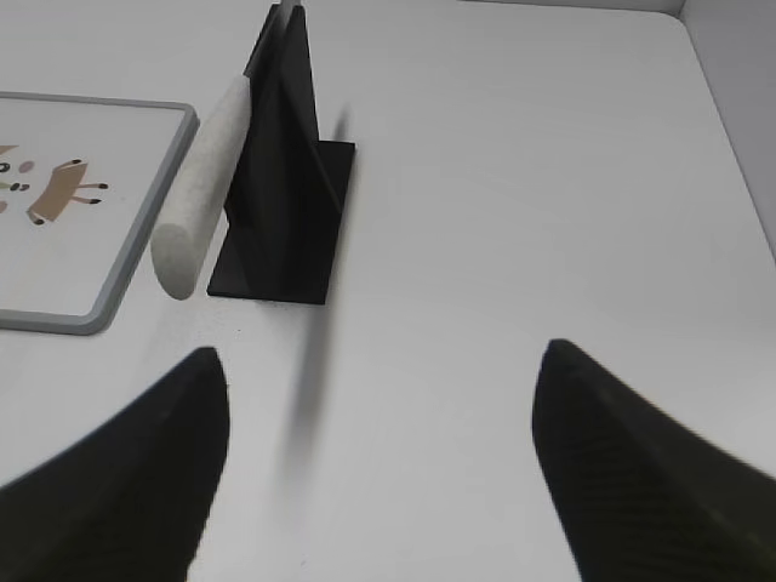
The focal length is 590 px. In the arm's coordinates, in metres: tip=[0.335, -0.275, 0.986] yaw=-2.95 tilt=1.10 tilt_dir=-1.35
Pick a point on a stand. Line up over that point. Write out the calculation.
Stand: pixel (286, 182)
Going straight down, the gripper lands: below the image
Error right in the image ≈ -0.065 m
Error up in the image ≈ 0.222 m
Image right, in the arm's axes = (cos(yaw), sin(yaw)) = (cos(-2.95), sin(-2.95)) = (-0.982, -0.190)
Image up, in the arm's axes = (-sin(yaw), cos(yaw)) = (0.190, -0.982)
Move = error right × image right + error up × image up = -0.065 × (-0.982, -0.190) + 0.222 × (0.190, -0.982) = (0.106, -0.206) m
Goal = tip + move = (0.335, -0.275) + (0.106, -0.206) = (0.441, -0.481) m
Length of the move = √(0.106² + (-0.206)²) = 0.232 m
Lined up to begin with (within 0.02 m)? 0.232 ≥ 0.02, so no
